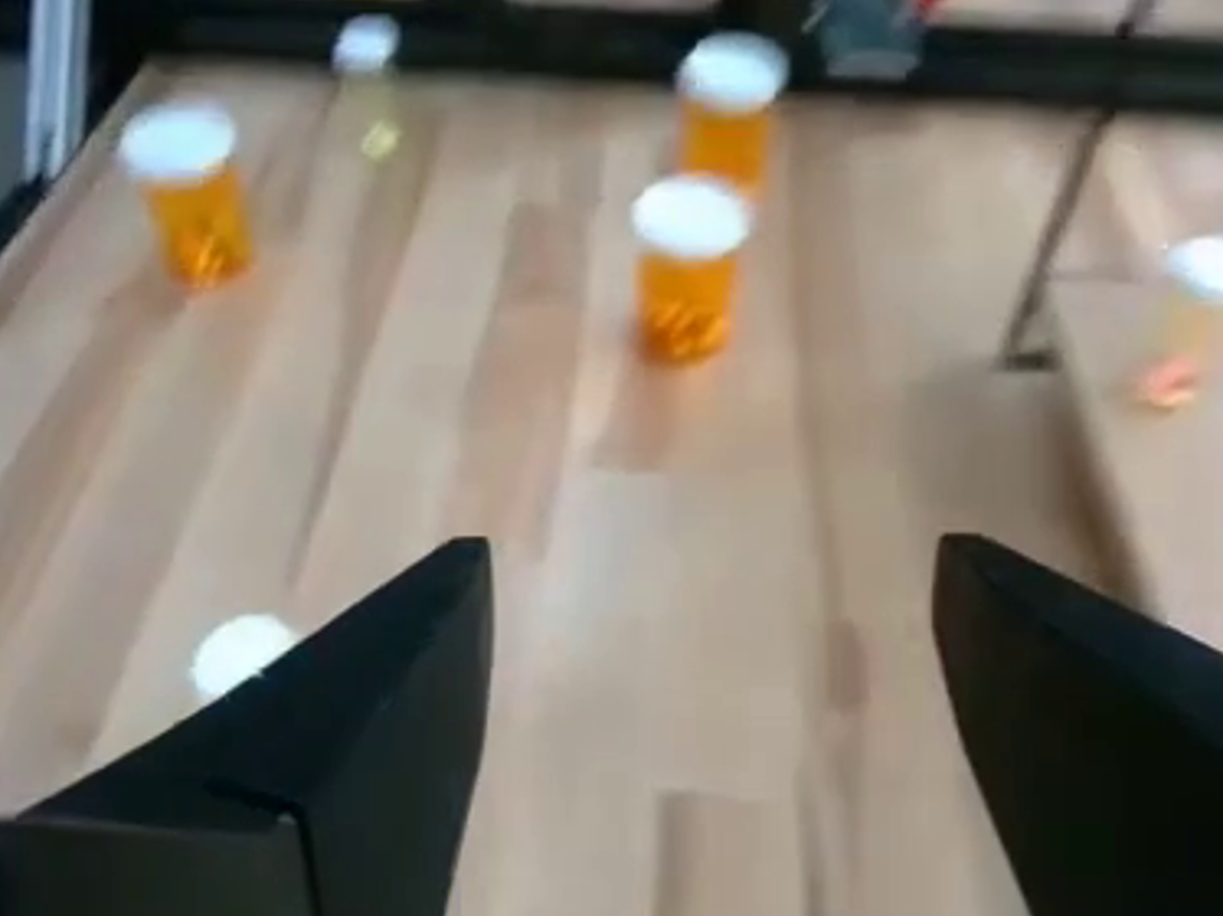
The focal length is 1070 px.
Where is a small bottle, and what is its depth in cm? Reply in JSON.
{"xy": [364, 53], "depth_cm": 51.6}
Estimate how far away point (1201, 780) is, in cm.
6.6
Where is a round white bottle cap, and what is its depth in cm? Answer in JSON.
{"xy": [181, 135], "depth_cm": 45.0}
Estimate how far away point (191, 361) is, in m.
0.446
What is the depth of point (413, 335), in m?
0.461
